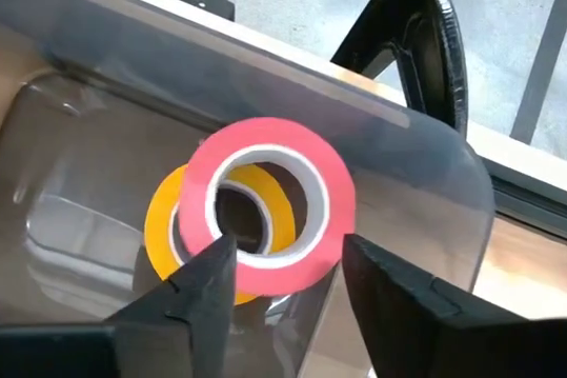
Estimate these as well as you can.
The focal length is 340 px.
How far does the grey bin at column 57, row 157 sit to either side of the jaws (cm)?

Left: 11 cm

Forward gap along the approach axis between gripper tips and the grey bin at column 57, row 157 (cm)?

6 cm

